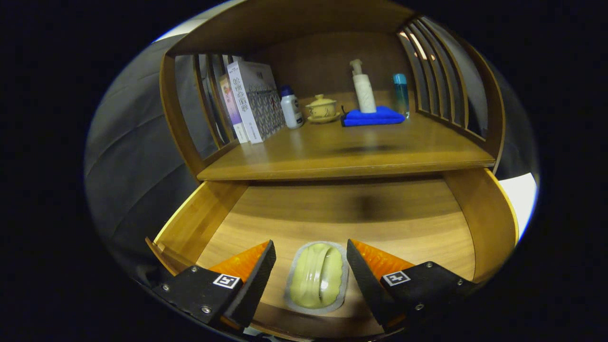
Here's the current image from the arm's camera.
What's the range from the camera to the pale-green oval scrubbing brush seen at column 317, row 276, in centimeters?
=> 12.6 cm
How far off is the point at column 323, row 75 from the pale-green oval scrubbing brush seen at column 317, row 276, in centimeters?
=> 51.8 cm
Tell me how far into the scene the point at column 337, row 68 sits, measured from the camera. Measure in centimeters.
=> 34.0 cm
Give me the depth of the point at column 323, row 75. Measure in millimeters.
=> 365 mm
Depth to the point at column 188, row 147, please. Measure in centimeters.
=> 24.0 cm
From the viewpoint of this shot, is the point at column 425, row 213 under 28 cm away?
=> Yes
